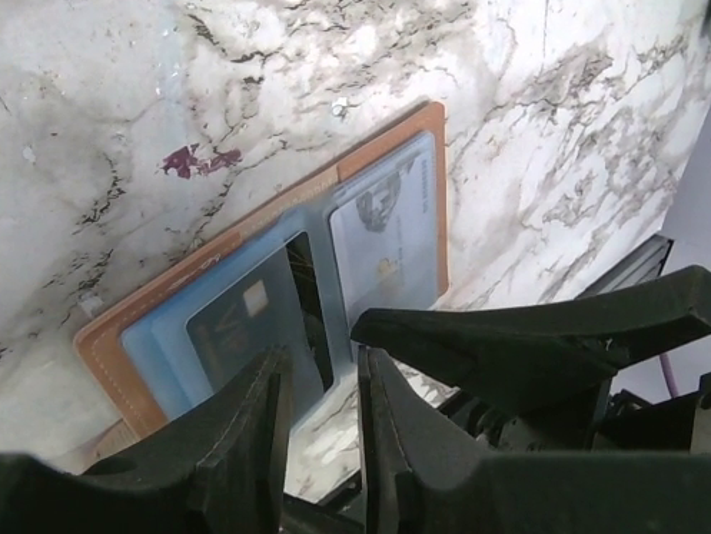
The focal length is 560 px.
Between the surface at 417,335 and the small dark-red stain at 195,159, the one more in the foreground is the small dark-red stain at 195,159.
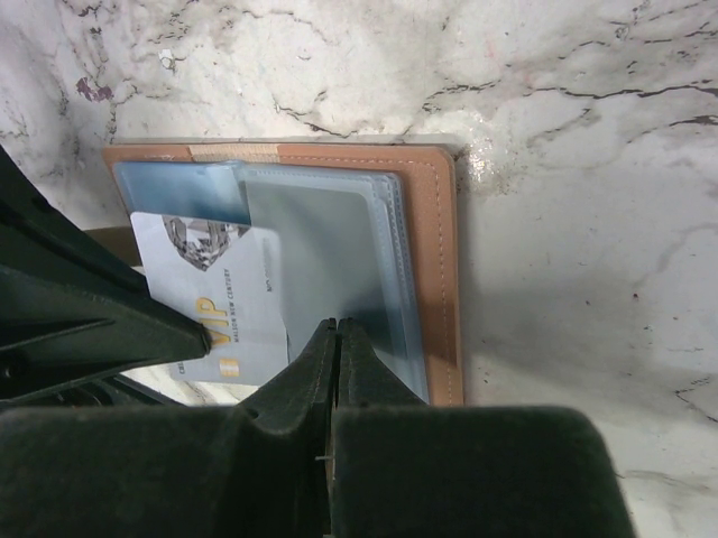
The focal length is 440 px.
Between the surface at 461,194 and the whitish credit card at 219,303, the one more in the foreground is the surface at 461,194.
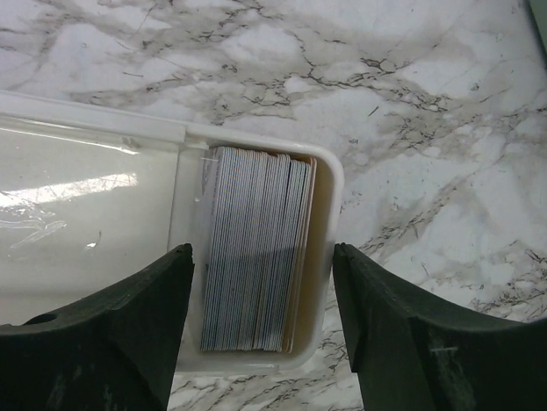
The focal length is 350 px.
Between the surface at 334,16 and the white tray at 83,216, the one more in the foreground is the white tray at 83,216.
